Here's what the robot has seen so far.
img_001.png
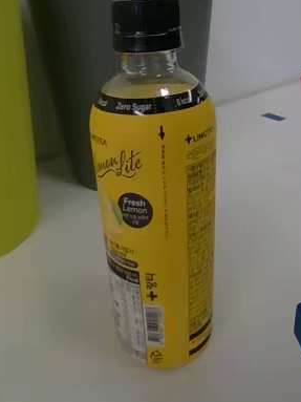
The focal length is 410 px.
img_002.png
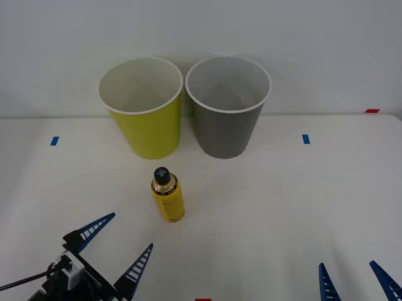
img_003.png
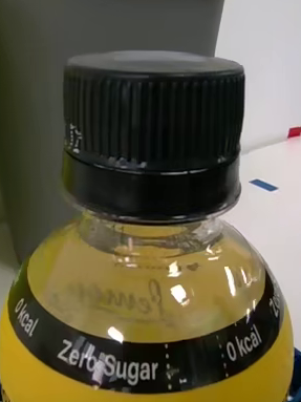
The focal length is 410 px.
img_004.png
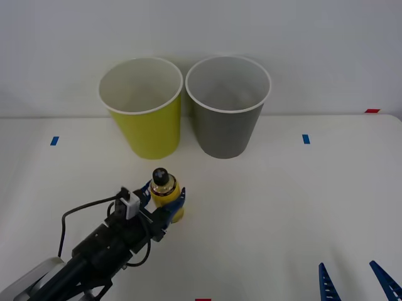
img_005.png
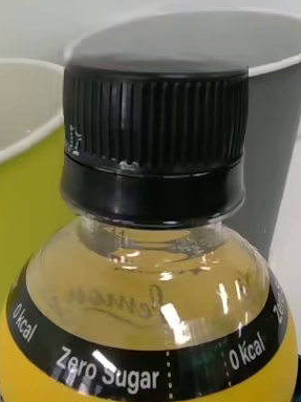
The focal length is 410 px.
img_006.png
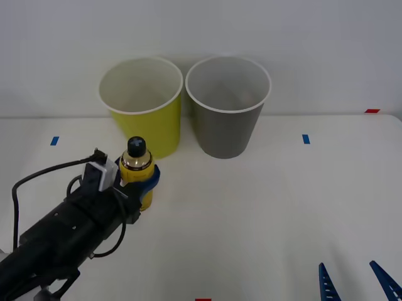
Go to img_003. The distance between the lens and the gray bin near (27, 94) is 262 millimetres.
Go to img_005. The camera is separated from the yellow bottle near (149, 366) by 76 millimetres.
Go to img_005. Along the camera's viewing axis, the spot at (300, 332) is 364 millimetres out.
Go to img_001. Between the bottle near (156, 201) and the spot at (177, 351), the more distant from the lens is the spot at (177, 351).
